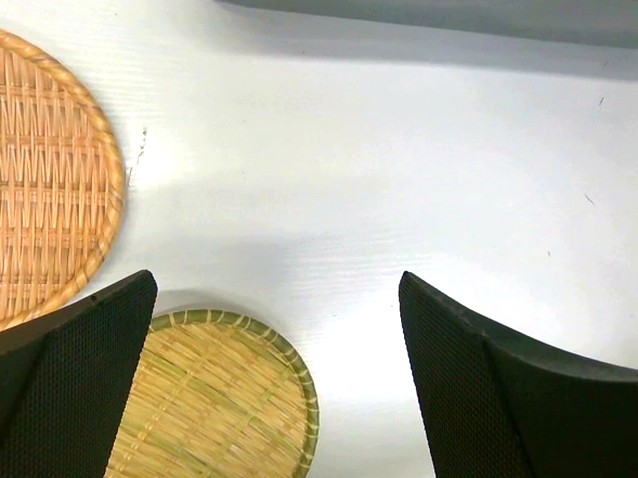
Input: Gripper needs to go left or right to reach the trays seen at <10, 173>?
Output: Left.
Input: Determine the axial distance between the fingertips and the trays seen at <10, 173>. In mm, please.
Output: About 98mm.
